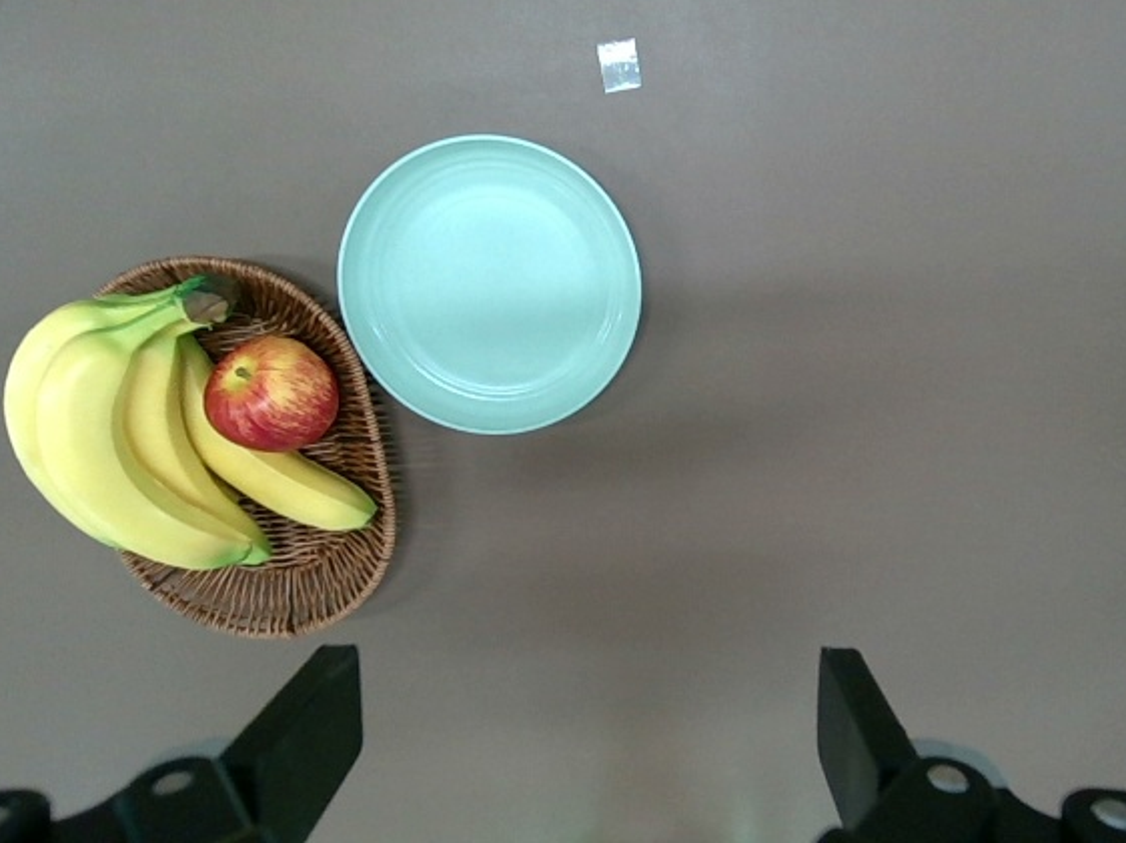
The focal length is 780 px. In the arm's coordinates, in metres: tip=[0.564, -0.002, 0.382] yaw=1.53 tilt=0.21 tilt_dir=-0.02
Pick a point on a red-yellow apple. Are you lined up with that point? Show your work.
Red-yellow apple: pixel (271, 393)
Where the gripper would land: (622, 302)
Gap right in the image: about -0.219 m
Gap up in the image: about -0.043 m
Image right, in the arm's axes = (cos(yaw), sin(yaw)) = (cos(1.53), sin(1.53)) = (0.041, 0.999)
Image up, in the arm's axes = (-sin(yaw), cos(yaw)) = (-0.999, 0.041)
Move = gap right * image right + gap up * image up = -0.219 * (0.041, 0.999) + (-0.043) * (-0.999, 0.041) = (0.034, -0.221) m
Target = tip + move = (0.564, -0.002) + (0.034, -0.221) = (0.598, -0.223) m
Length of the move = sqrt(0.034^2 + (-0.221)^2) = 0.224 m
Lined up (within 0.02 m)? 0.224 >= 0.02, so no
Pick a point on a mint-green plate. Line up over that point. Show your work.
Mint-green plate: pixel (489, 283)
Where the gripper would land: (622, 302)
Gap right in the image: about -0.090 m
Gap up in the image: about 0.012 m
Image right, in the arm's axes = (cos(yaw), sin(yaw)) = (cos(1.53), sin(1.53)) = (0.041, 0.999)
Image up, in the arm's axes = (-sin(yaw), cos(yaw)) = (-0.999, 0.041)
Move = gap right * image right + gap up * image up = -0.090 * (0.041, 0.999) + 0.012 * (-0.999, 0.041) = (-0.016, -0.089) m
Target = tip + move = (0.564, -0.002) + (-0.016, -0.089) = (0.548, -0.091) m
Length of the move = sqrt((-0.016)^2 + (-0.089)^2) = 0.090 m
Lined up to begin with (within 0.02 m)? 0.090 >= 0.02, so no
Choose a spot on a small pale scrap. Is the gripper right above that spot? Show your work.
Small pale scrap: pixel (620, 63)
Where the gripper would land: (622, 302)
Gap right in the image: about 0.002 m
Gap up in the image: about 0.151 m
Image right, in the arm's axes = (cos(yaw), sin(yaw)) = (cos(1.53), sin(1.53)) = (0.041, 0.999)
Image up, in the arm's axes = (-sin(yaw), cos(yaw)) = (-0.999, 0.041)
Move = gap right * image right + gap up * image up = 0.002 * (0.041, 0.999) + 0.151 * (-0.999, 0.041) = (-0.151, 0.008) m
Target = tip + move = (0.564, -0.002) + (-0.151, 0.008) = (0.413, 0.006) m
Length of the move = sqrt((-0.151)^2 + 0.008^2) = 0.151 m
Lined up (within 0.02 m)? 0.151 >= 0.02, so no
